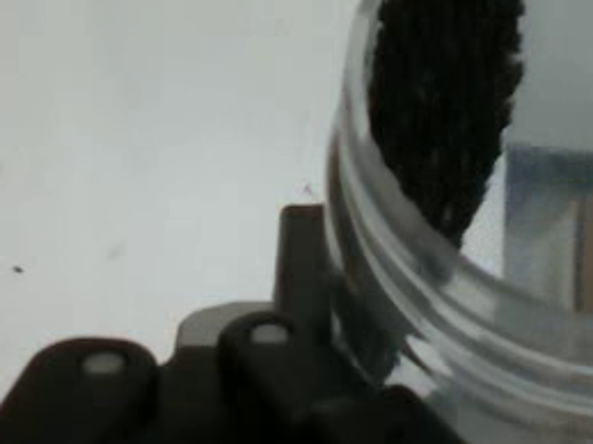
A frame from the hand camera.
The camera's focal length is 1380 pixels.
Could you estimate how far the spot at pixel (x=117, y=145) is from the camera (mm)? roughly 440 millimeters
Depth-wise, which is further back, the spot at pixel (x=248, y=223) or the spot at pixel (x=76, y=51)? the spot at pixel (x=248, y=223)
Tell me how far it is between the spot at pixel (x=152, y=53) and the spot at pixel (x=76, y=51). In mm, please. roughly 42 millimeters
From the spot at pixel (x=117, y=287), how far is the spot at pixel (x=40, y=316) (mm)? roughly 41 millimeters
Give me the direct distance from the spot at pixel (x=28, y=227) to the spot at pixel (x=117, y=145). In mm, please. roughly 49 millimeters
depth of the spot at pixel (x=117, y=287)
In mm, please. roughly 451 millimeters
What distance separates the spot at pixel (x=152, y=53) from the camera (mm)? roughly 451 millimeters
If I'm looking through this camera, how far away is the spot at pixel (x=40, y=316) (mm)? roughly 415 millimeters
